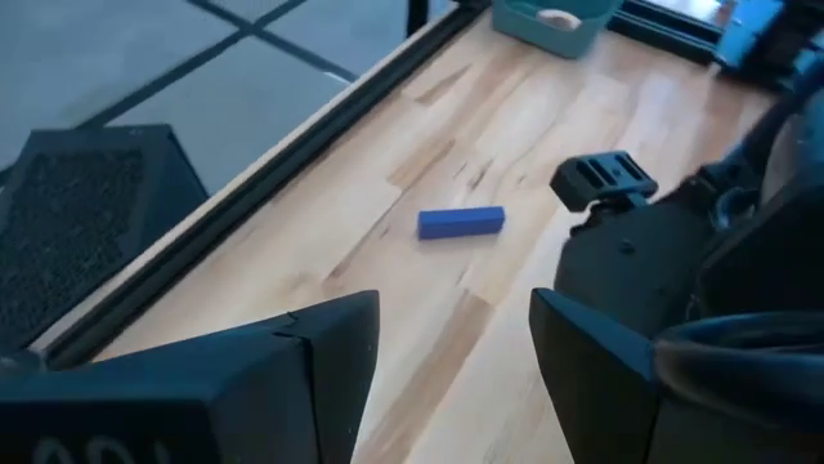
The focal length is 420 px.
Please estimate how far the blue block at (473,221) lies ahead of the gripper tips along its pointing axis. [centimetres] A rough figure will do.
roughly 25 centimetres
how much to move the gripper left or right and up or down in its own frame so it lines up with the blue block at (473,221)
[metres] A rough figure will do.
right by 0.04 metres and down by 0.06 metres
